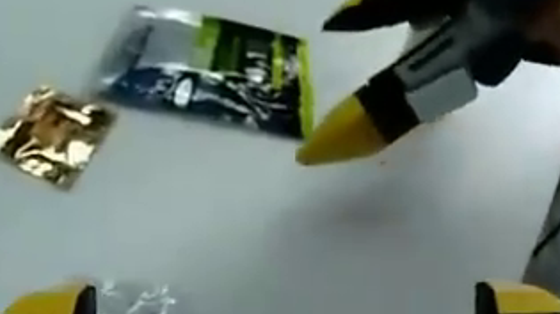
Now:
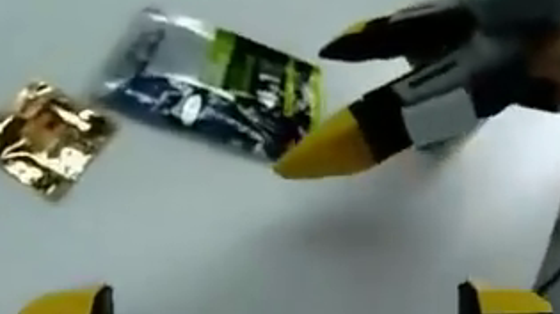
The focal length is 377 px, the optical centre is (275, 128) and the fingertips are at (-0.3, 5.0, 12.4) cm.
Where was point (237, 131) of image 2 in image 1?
[227, 107]
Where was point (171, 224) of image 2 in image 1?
[172, 199]
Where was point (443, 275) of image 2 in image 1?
[448, 232]
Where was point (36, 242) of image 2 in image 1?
[50, 231]
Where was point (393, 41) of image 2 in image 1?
[394, 7]
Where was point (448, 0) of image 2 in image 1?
out of view
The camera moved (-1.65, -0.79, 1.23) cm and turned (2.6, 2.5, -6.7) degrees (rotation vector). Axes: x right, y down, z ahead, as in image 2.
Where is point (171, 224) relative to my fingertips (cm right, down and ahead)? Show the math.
Same point in image 1: (172, 199)
Lens distortion: small
Without the rotation = (172, 199) rotated by (-2.6, -2.5, 6.7) degrees = (144, 204)
Disparity in x = 144 - 171 = -27 px
Pixels from centre = 144 - 275 = -131 px
Depth = (focal length * move right - pixels from centre * move ahead) / disparity = (377 * (-1.65) - (-131) * 1.23) / (-27) = (-622.05 - (-161.13)) / (-27) = -460.92 / (-27) = 17.1 cm
Right of the camera: about -4.9 cm
Down from the camera: about 4.6 cm
Offset = (right, down, depth) - fingertips = (-4.9, 4.6, 17.1) - (-0.3, 5.0, 12.4) = (-4.6, -0.4, 4.7) cm
Between the fingers? no
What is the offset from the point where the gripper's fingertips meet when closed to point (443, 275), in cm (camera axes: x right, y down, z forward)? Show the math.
Same point in image 1: (448, 232)
Lens distortion: too large to triangulate
Depth by eye: about 22.6 cm
Right of the camera: about 11.5 cm
Down from the camera: about 10.1 cm
Offset = (right, down, depth) - fingertips = (11.5, 10.1, 22.6) - (-0.3, 5.0, 12.4) = (11.8, 5.1, 10.2) cm
Between the fingers? no
